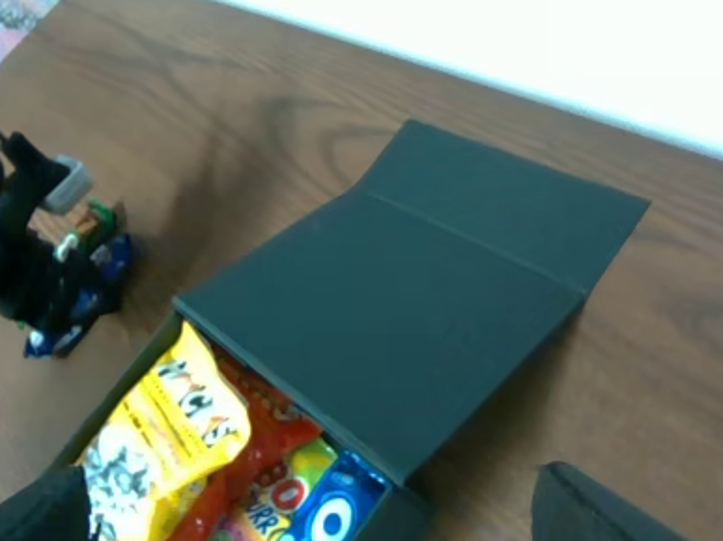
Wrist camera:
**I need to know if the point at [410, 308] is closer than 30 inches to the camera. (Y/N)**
Y

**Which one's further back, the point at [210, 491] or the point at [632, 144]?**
The point at [632, 144]

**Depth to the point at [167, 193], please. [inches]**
23.0 inches

